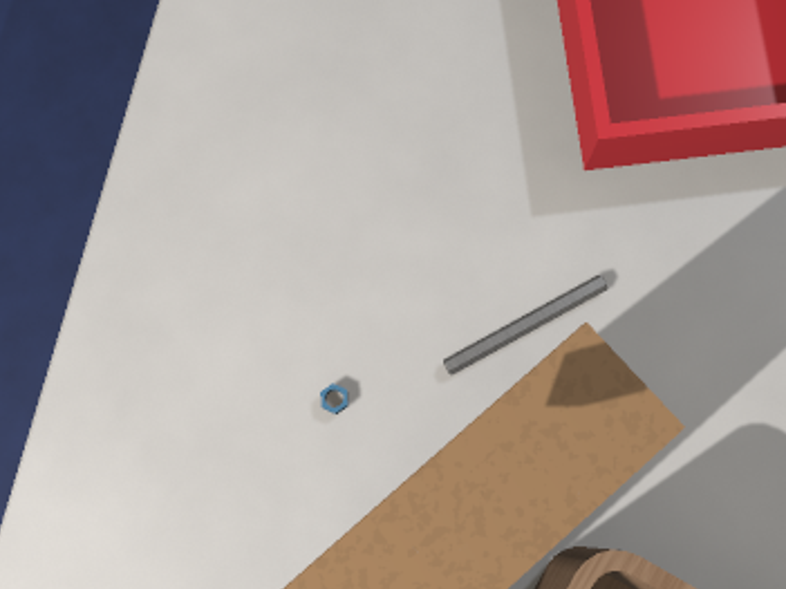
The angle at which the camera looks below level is 75°.
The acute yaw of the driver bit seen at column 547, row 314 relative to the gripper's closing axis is 28°.
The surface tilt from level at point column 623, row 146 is 89°.
